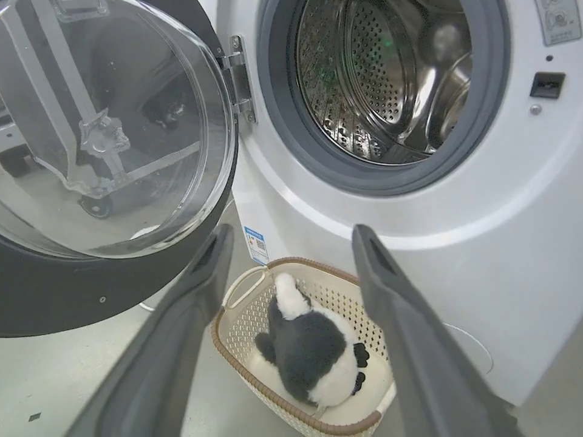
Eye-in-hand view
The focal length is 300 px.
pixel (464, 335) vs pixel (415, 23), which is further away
pixel (415, 23)
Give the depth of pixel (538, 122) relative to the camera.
roughly 27.1 centimetres
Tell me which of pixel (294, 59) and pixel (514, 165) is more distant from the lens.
pixel (294, 59)
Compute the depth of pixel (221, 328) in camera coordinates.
roughly 50.5 centimetres
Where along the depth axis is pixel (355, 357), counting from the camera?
roughly 46.6 centimetres
